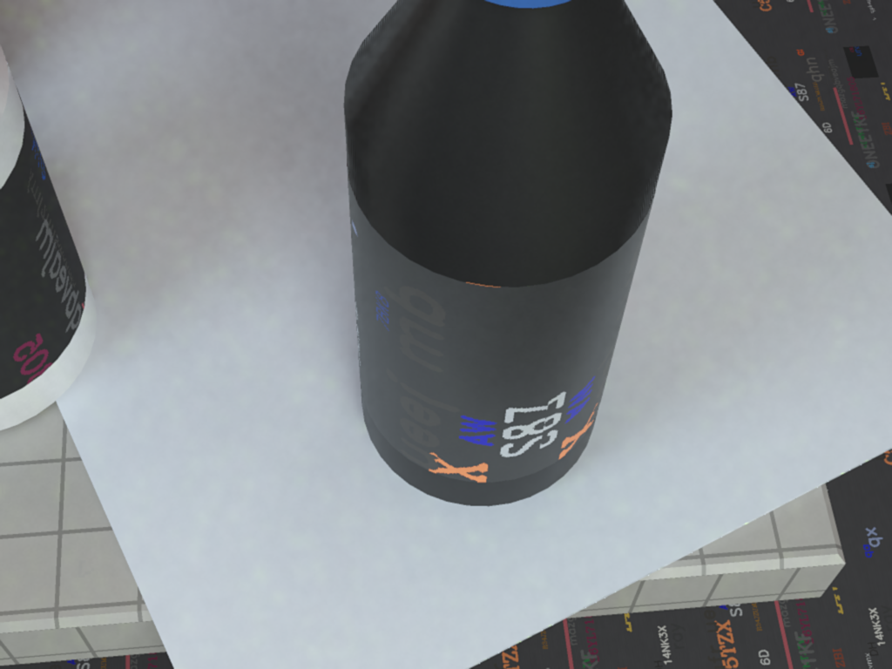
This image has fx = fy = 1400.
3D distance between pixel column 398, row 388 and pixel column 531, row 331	0.048 metres.
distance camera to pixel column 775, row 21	1.401 metres.
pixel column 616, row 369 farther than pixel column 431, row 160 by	0.130 metres.
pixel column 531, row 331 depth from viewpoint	0.278 metres.
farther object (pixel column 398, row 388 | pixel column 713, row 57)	Pixel column 713, row 57.
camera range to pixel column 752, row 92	0.423 metres.
